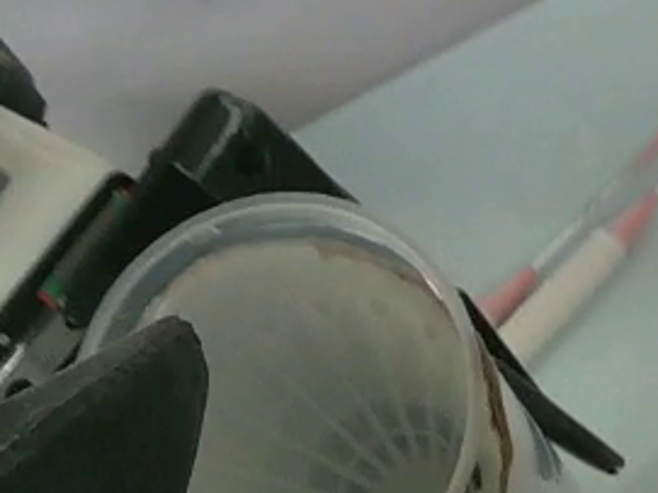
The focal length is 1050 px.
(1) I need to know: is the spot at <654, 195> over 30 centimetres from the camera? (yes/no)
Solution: yes
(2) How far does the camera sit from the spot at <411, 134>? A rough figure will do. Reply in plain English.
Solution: Seen from the camera, the spot at <411, 134> lies at a depth of 77 centimetres.
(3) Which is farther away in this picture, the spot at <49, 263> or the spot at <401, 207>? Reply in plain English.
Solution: Of the pair the spot at <49, 263> and the spot at <401, 207>, the one farther out is the spot at <401, 207>.
